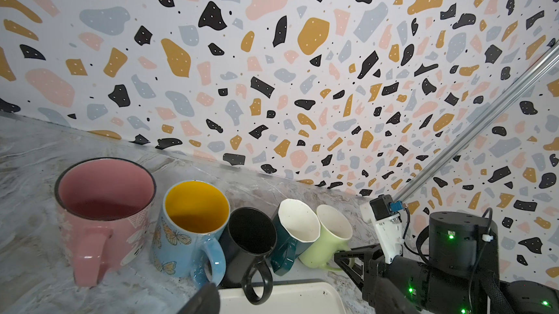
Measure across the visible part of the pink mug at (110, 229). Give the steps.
Physical span ≈ 13.6 cm
Endpoints: (100, 158), (116, 270)
Span in pixels = sqrt((116 - 100)^2 + (270 - 158)^2) = 113 px
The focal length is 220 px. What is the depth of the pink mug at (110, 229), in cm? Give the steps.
Distance = focal length * physical span / span in pixels = 220 * 13.6 / 113 = 26.5 cm
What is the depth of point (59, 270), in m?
0.267
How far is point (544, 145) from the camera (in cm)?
59.7
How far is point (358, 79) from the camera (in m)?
0.514
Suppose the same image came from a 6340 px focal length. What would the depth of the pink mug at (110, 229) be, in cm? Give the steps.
Distance = focal length * physical span / span in pixels = 6340 * 13.6 / 113 = 763.0 cm
